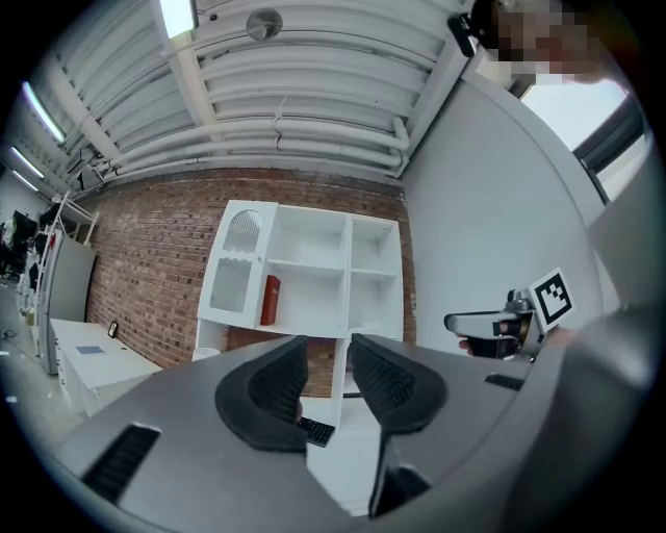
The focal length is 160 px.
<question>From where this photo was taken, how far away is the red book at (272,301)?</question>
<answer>774 millimeters</answer>
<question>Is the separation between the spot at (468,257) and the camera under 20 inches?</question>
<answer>No</answer>
